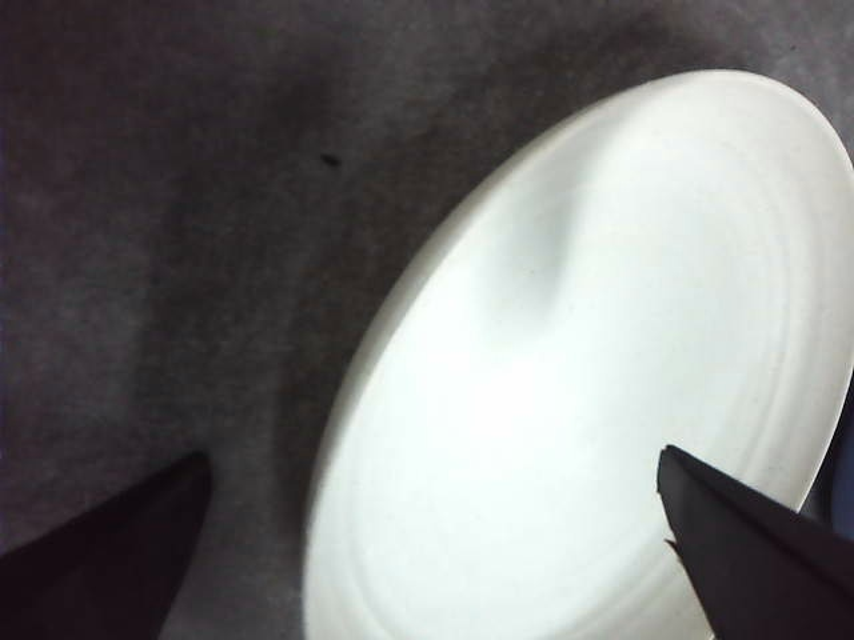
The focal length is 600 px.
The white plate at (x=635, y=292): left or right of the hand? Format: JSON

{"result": "right"}

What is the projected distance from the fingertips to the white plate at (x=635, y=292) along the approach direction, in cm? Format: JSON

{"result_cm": 6.2}

